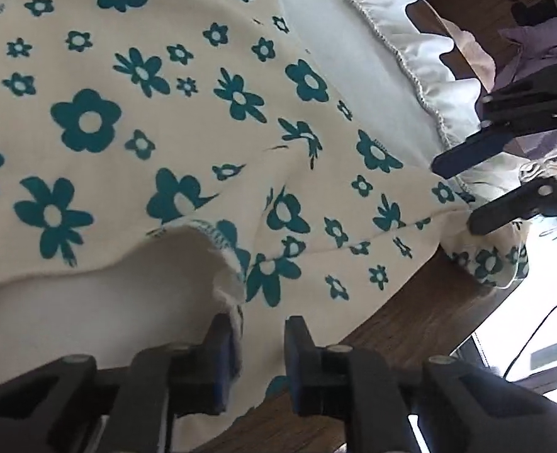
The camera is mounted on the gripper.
(1) Which is closer: pixel <257, 147>, the hem at pixel <349, 38>?
Options: the hem at pixel <349, 38> | pixel <257, 147>
Solution: pixel <257, 147>
(2) Give me the range from the camera to pixel <372, 147>.
Options: 0.198 meters | 0.280 meters | 0.140 meters | 0.099 meters
Solution: 0.280 meters
(3) Report the depth value at pixel <503, 126>.
Options: 0.283 meters | 0.404 meters
Solution: 0.283 meters
